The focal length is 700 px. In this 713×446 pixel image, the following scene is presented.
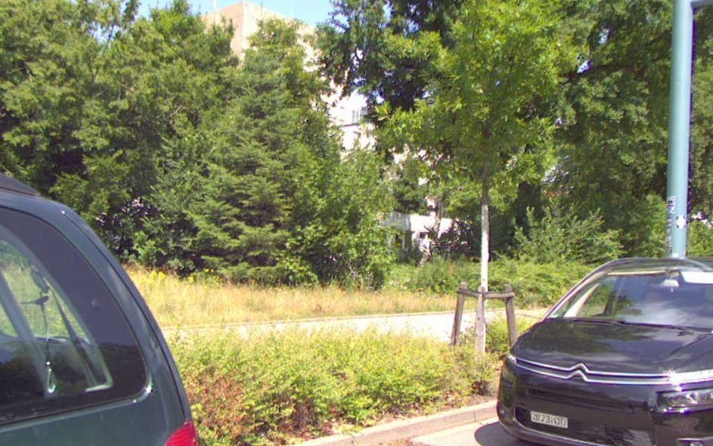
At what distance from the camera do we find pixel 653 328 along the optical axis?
5.66 metres

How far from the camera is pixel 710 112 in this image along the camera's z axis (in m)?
35.7

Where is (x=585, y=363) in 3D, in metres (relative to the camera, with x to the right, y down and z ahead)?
(1.64, 1.00, 5.42)

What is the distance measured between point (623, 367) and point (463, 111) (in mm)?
4456

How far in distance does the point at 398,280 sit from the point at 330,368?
1601 centimetres

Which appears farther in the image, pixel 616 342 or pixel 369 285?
pixel 369 285

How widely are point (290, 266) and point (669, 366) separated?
1454 cm

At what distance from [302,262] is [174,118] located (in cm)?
851

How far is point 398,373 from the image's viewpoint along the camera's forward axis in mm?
6766

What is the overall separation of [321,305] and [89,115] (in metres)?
10.5

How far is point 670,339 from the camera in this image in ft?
18.2

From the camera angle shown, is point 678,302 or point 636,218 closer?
point 678,302

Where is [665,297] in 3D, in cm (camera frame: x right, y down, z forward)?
(290, 70, 723)

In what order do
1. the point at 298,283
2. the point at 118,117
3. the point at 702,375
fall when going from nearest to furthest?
the point at 702,375, the point at 298,283, the point at 118,117

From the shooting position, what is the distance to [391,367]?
270 inches

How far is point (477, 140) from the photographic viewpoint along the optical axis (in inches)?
390

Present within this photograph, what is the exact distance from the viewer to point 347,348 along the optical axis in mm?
6779

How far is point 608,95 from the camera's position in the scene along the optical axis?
2557 centimetres

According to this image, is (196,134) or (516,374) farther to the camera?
(196,134)

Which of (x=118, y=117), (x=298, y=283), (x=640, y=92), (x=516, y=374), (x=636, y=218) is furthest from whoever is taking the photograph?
(x=636, y=218)

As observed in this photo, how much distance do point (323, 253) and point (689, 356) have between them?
48.6 feet

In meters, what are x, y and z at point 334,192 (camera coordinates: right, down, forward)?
(-0.63, -0.78, 18.89)

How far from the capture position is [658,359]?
5343 mm
